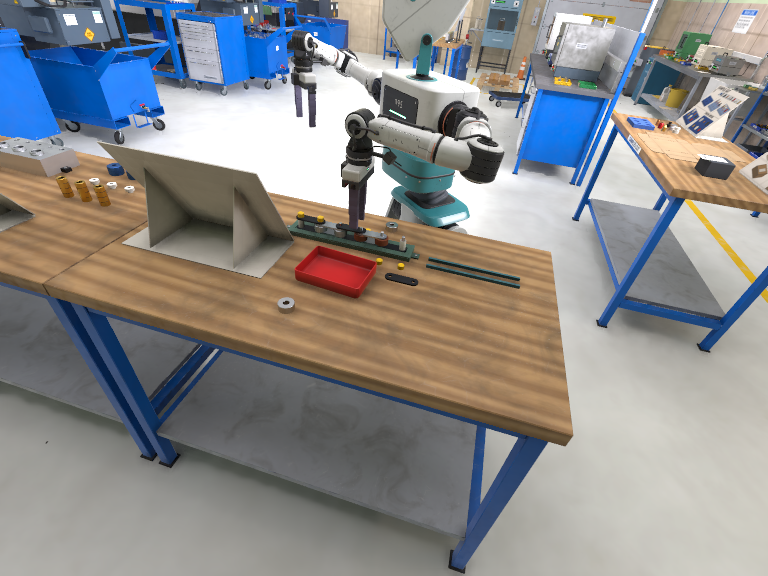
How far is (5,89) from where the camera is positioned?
3098 mm

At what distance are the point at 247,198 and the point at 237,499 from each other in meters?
1.09

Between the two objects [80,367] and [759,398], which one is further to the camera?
[759,398]

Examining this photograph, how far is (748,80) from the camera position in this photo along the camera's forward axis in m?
5.27

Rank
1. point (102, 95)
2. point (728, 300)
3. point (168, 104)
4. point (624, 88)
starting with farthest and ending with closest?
point (624, 88)
point (168, 104)
point (102, 95)
point (728, 300)

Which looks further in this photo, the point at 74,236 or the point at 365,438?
the point at 365,438

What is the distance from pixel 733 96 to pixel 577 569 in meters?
2.89

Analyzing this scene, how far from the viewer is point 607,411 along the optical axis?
1806 millimetres

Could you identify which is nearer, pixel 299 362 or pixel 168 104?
pixel 299 362

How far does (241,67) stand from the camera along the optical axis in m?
5.75

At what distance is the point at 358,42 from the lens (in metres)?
10.10

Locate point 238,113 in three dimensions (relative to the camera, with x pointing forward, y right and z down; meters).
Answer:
(5.019, -1.922, -2.305)

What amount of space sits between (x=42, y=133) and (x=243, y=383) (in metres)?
3.65

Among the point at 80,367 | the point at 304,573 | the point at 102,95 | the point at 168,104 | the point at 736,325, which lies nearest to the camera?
the point at 304,573

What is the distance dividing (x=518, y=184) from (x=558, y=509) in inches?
126.08

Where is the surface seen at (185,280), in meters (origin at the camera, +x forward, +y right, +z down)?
(0.943, -0.493, -0.019)

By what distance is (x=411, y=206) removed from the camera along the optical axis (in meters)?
1.47

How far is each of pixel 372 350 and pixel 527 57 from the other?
10840 mm

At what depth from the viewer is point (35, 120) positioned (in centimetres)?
335.4

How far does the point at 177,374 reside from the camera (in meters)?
1.53

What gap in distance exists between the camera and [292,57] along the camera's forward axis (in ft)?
26.71

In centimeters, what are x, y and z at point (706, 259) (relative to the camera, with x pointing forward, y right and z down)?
(301.9, 256.3, -22.7)

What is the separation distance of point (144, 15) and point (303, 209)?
23.888ft
